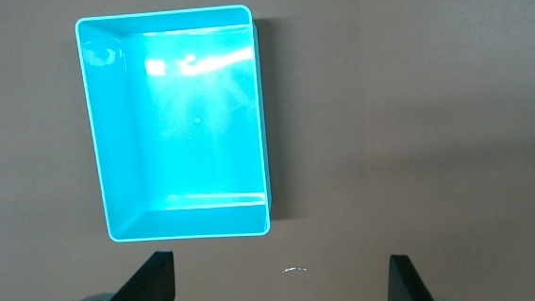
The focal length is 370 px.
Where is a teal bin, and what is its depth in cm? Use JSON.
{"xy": [173, 86], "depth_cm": 59.4}
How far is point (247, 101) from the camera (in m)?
0.597
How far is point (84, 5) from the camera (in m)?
0.572
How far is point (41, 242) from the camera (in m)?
0.653
